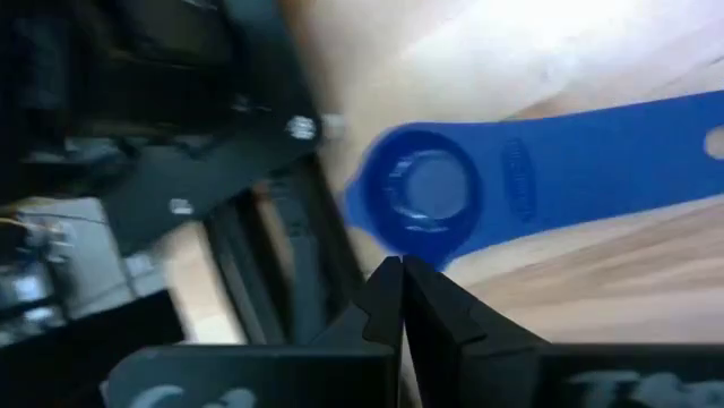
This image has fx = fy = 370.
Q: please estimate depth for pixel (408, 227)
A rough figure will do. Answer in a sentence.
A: From the viewpoint of this photo, pixel (408, 227) is 15 cm away.
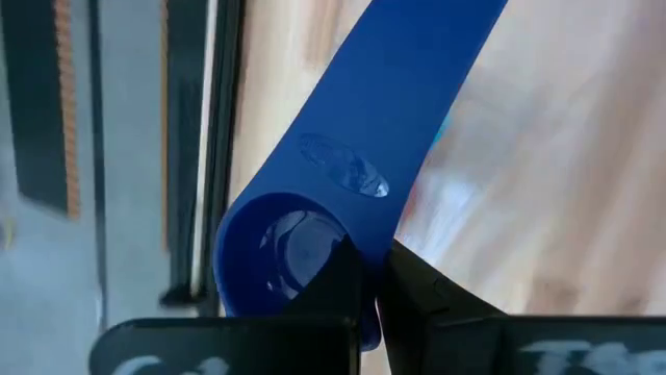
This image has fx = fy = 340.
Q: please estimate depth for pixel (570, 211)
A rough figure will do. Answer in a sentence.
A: From the viewpoint of this photo, pixel (570, 211) is 27 cm away.
